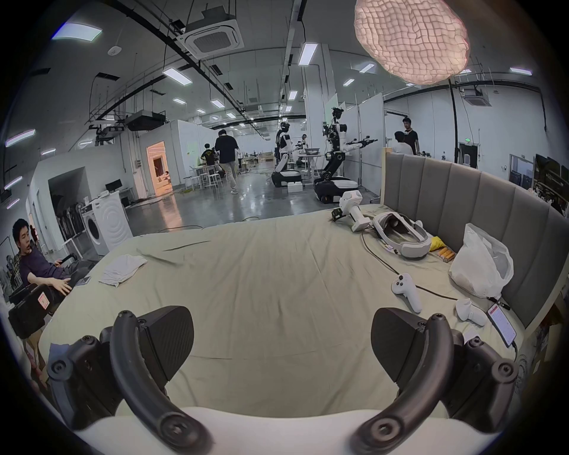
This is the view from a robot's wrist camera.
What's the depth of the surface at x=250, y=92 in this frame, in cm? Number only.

539.9

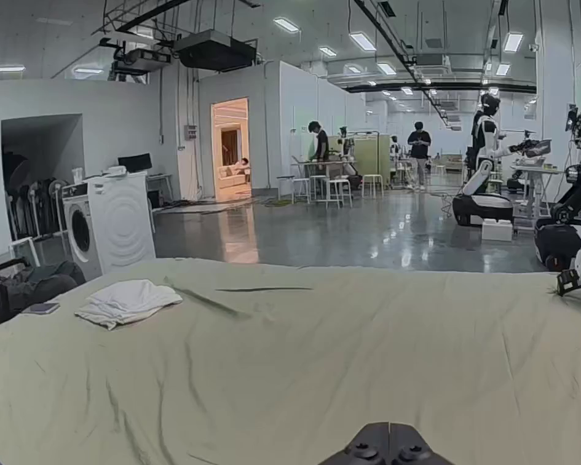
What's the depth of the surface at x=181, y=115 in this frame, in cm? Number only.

728.9

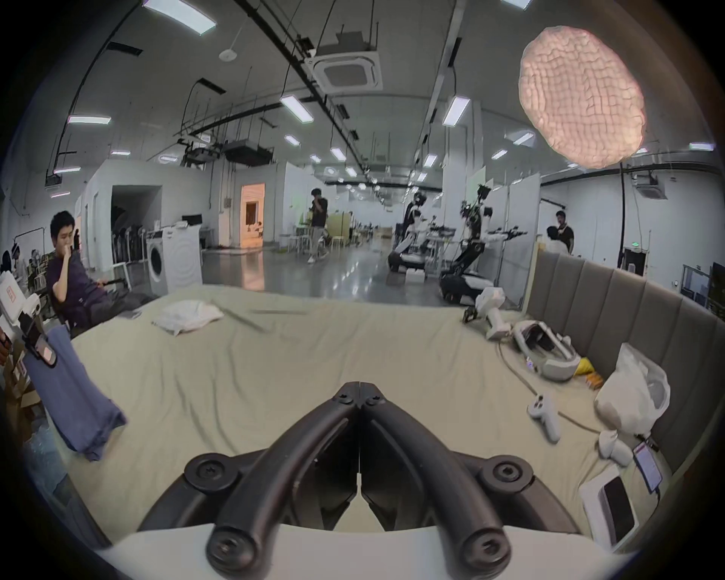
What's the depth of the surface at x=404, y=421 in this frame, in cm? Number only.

7.0

